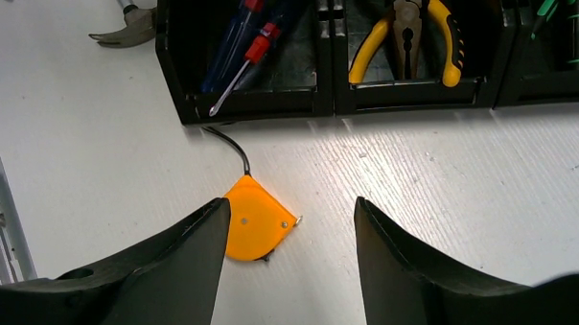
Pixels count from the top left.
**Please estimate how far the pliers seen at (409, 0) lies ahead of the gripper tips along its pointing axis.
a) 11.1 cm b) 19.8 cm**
b)

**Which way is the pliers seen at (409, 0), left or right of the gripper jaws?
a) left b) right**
b)

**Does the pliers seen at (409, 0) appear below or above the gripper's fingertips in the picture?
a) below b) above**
b)

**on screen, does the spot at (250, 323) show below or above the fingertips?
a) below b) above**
a)

